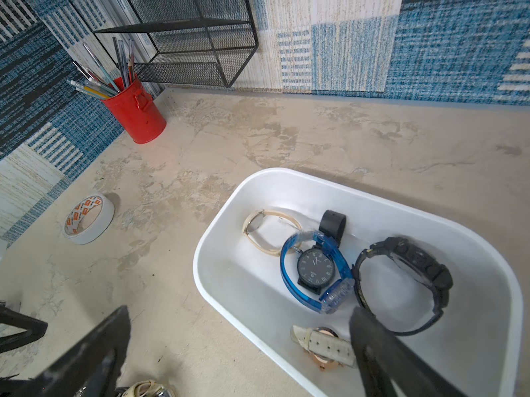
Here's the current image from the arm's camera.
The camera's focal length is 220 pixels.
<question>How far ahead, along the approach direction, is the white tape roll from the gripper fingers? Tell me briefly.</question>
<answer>268 millimetres more.</answer>
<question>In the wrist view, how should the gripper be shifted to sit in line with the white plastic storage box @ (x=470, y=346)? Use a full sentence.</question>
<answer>The move is 176 millimetres to the right and 85 millimetres down.</answer>
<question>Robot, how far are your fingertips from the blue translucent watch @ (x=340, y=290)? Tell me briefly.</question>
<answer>154 millimetres away.</answer>
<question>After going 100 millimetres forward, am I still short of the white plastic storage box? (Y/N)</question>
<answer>N</answer>
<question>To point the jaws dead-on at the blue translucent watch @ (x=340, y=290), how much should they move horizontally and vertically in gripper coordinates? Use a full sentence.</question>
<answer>The gripper should go 94 millimetres to the right and 81 millimetres down.</answer>
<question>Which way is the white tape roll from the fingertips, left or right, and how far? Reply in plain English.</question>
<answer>Roughly 265 millimetres to the left for the white tape roll.</answer>
